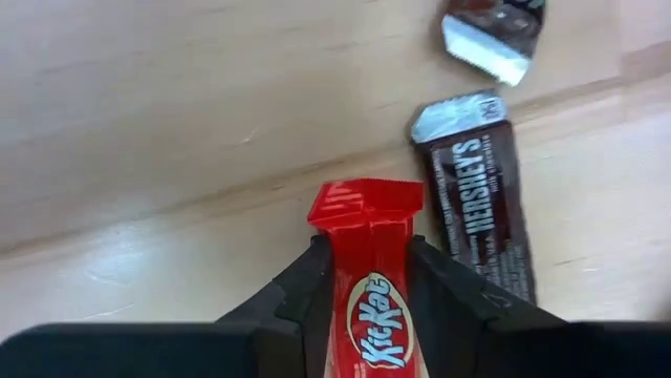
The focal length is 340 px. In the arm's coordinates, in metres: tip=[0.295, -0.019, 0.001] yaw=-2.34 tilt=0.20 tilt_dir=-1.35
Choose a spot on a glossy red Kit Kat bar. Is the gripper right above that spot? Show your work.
Glossy red Kit Kat bar: at (369, 274)
Going straight down, the gripper lands at: (369, 251)
Gap right in the picture ≈ -0.003 m
Gap up in the picture ≈ -0.001 m
Picture right, in the arm's axes = (cos(yaw), sin(yaw)) = (cos(-2.34), sin(-2.34)) = (-0.696, -0.718)
Picture up, in the arm's axes = (-sin(yaw), cos(yaw)) = (0.718, -0.696)
Move = gap right * picture right + gap up * picture up = -0.003 * (-0.696, -0.718) + (-0.001) * (0.718, -0.696) = (0.001, 0.003) m
New position = tip + move = (0.295, -0.019) + (0.001, 0.003) = (0.296, -0.016) m
Length of the move = sqrt(0.001^2 + 0.003^2) = 0.003 m
Lined up (within 0.02 m)? 0.003 < 0.02, so yes
